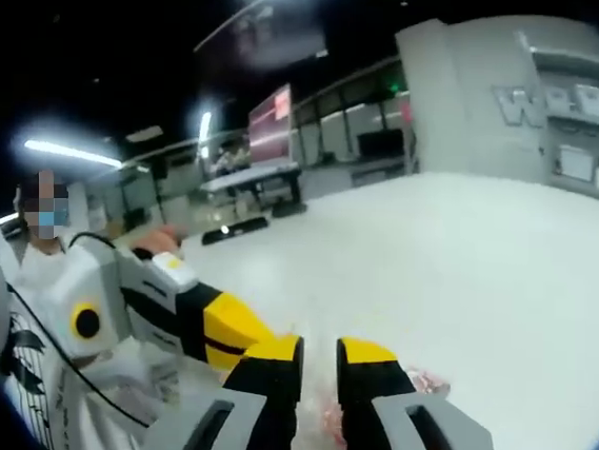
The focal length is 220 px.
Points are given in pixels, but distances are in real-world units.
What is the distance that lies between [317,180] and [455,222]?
2.17m

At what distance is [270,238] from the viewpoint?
453mm

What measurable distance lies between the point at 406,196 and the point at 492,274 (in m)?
0.44

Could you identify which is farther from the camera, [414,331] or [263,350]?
[414,331]

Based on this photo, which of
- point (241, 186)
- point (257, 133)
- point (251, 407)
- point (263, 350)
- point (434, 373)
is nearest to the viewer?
point (251, 407)

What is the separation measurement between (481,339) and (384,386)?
0.14 meters

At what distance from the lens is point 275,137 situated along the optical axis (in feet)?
2.18

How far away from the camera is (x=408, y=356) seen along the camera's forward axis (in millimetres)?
136

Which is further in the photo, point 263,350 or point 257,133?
point 257,133

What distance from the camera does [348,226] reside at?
443 mm

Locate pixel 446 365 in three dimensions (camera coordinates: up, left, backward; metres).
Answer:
(-0.104, -0.108, -0.115)

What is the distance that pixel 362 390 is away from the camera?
58 millimetres

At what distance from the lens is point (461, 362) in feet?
0.36

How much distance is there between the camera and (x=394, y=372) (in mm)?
65

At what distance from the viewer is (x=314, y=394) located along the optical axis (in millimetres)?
124

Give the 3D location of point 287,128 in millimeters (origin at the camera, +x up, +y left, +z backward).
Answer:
(274, 35, -591)

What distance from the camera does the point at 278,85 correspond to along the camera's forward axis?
0.60 m

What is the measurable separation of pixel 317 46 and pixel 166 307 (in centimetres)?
63.3

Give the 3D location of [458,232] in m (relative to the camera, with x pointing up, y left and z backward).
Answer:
(-0.010, -0.273, -0.316)

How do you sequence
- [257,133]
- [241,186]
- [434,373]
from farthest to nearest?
1. [257,133]
2. [241,186]
3. [434,373]

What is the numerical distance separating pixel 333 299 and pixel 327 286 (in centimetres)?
2.9

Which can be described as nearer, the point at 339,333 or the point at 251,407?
the point at 251,407

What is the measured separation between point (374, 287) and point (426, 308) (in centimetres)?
6.8
